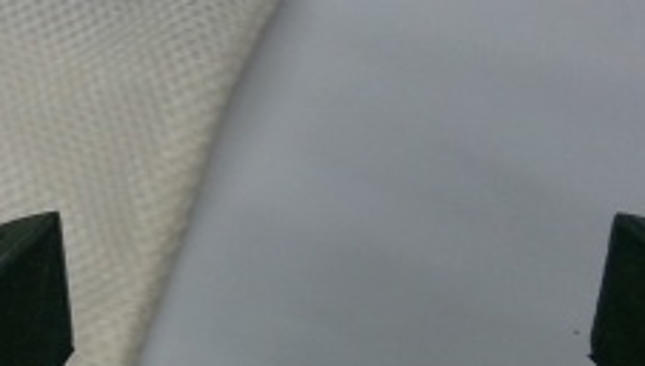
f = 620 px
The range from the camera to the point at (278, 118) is 18 cm.
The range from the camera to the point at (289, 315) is 16 cm.
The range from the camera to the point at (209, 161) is 18 cm.
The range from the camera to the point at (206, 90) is 18 cm.
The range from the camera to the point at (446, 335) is 16 cm.
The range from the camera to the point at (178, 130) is 17 cm.
